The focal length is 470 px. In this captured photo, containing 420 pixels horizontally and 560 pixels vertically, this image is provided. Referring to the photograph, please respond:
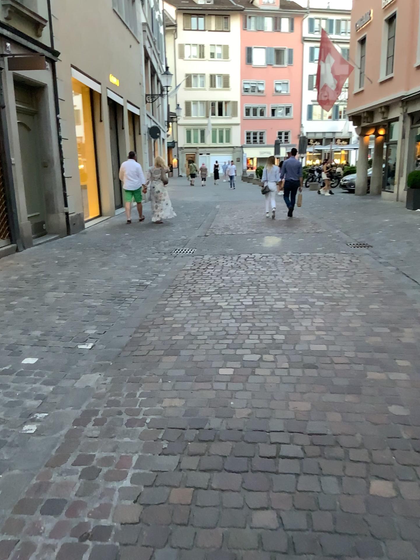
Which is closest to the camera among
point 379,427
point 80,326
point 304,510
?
point 304,510

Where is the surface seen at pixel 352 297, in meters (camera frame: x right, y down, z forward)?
(1.39, 0.17, 4.56)

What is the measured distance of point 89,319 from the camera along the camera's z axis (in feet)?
13.6

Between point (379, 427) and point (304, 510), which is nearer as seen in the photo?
point (304, 510)

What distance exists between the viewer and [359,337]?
3553mm

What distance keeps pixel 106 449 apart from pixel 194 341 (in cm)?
144

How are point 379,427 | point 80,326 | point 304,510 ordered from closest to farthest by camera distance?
point 304,510 < point 379,427 < point 80,326

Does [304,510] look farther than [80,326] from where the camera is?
No

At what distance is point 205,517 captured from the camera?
178 centimetres

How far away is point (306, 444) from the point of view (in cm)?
220

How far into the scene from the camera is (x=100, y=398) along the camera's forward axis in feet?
8.98

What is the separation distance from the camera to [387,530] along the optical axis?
169 cm

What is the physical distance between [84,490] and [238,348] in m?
1.67

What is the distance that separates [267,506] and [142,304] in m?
2.96

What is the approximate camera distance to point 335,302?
444cm

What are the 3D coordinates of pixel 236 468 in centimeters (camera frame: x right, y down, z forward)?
(11, 82, 204)

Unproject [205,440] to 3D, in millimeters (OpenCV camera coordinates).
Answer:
(-21, 772, 2262)

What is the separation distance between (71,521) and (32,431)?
29.9 inches

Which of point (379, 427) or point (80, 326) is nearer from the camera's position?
point (379, 427)

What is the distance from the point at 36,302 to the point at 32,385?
5.94ft

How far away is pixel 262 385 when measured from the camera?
2814 millimetres

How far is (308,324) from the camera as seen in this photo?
12.7 feet

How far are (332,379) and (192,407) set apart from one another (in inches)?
35.5
